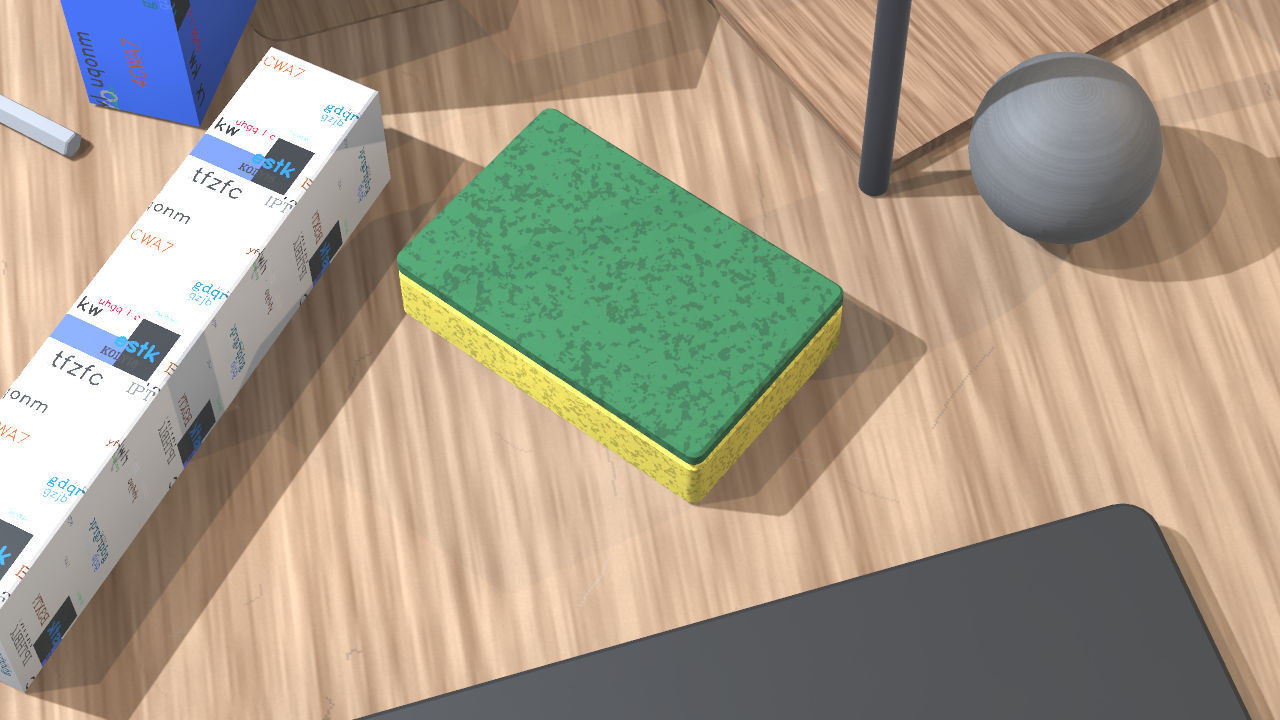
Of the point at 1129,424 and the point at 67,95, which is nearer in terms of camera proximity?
the point at 1129,424

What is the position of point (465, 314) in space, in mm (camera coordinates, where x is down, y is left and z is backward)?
(-13, 50, -760)

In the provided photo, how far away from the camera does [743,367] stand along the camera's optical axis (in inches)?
29.32

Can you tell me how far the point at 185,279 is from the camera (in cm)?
74.2

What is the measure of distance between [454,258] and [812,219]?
11.4 centimetres

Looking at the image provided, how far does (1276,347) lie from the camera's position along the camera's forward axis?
781 millimetres

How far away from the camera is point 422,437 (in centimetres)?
76.6

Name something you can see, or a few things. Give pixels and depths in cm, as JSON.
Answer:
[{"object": "sponge", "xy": [621, 302], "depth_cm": 75.7}]

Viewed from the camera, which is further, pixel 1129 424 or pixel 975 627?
pixel 1129 424

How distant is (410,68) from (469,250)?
0.319 feet

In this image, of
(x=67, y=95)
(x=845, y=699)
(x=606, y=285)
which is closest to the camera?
(x=845, y=699)

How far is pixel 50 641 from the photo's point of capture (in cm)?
72.4

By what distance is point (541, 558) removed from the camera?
744 millimetres

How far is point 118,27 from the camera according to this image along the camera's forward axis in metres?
0.792

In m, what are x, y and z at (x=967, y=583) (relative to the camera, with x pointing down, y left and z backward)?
(0.061, -0.090, -0.725)

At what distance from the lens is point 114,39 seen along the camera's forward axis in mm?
798

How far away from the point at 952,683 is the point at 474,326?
0.171m

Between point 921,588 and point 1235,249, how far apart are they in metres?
0.159
